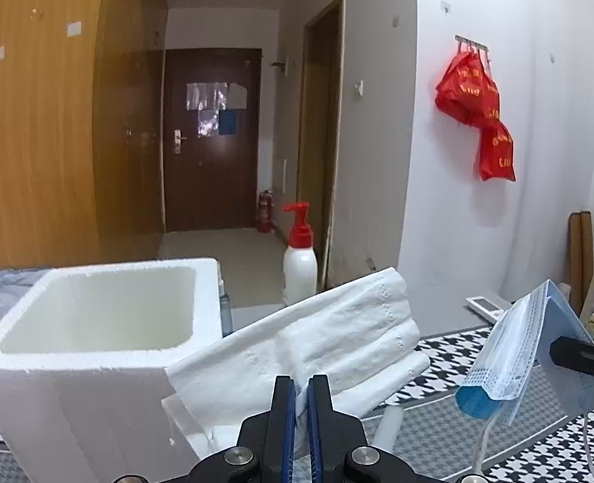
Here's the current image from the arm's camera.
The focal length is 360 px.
- the surface at (279, 50) to the surface at (446, 6) straight line: 2.58 m.
- depth to the surface at (446, 6): 1.25 m.
- the surface at (279, 50) camera depth: 3.47 m.
- depth at the surface at (485, 186): 1.56 m.
- the surface at (205, 328) or the surface at (149, 191) nearer camera: The surface at (205, 328).
- range to the surface at (593, 292): 1.12 m.
